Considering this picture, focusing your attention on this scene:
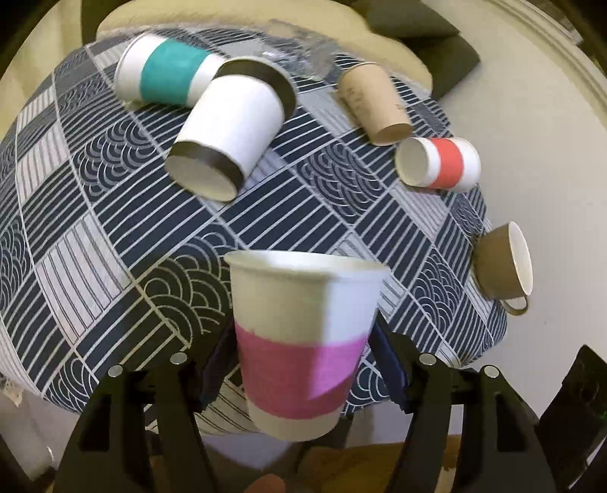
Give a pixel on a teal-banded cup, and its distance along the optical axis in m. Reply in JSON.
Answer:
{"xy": [167, 74], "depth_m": 0.121}

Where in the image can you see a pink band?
(300, 353)

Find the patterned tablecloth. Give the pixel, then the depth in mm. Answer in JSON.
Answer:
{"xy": [342, 197], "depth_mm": 202}

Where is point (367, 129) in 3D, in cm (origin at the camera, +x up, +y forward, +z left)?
(13.5, 22.3, -6.8)

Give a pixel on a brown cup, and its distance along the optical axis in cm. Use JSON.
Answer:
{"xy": [374, 102], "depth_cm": 20.1}

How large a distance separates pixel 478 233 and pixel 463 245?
0.068m

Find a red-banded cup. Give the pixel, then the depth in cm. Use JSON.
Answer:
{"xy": [440, 163], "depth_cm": 19.9}

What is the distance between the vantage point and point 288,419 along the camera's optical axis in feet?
0.286

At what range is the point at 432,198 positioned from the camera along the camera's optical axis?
25.6cm

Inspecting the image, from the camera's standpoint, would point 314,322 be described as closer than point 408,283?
Yes

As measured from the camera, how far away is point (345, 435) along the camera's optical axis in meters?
0.489

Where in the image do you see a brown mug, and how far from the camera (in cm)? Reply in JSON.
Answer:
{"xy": [501, 266], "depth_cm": 20.6}

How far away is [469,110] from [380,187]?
2.442 feet

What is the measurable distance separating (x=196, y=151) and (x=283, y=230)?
0.282 feet

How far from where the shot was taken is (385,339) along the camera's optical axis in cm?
9.0

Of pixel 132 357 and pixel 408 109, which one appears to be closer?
pixel 132 357

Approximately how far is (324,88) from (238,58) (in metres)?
0.160

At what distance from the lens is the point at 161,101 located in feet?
0.485

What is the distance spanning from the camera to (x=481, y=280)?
0.787 feet

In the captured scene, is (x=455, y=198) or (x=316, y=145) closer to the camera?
(x=316, y=145)

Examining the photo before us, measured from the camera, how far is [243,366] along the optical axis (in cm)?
9.3

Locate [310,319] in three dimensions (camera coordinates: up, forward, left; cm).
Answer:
(-2.2, 7.7, -0.2)

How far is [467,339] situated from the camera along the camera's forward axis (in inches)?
8.51
